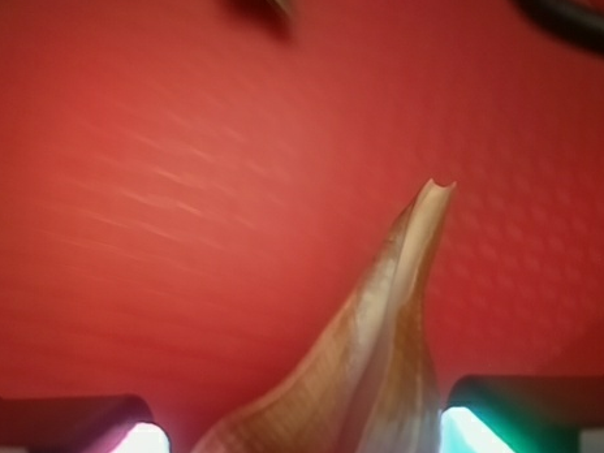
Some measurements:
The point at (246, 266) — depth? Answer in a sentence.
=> The depth of the point at (246, 266) is 123mm.
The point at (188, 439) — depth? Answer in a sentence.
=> The depth of the point at (188, 439) is 115mm.
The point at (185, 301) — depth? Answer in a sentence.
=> The depth of the point at (185, 301) is 119mm.
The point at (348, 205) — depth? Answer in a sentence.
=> The depth of the point at (348, 205) is 130mm.
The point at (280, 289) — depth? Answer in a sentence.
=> The depth of the point at (280, 289) is 124mm.
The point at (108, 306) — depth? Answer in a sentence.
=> The depth of the point at (108, 306) is 116mm.
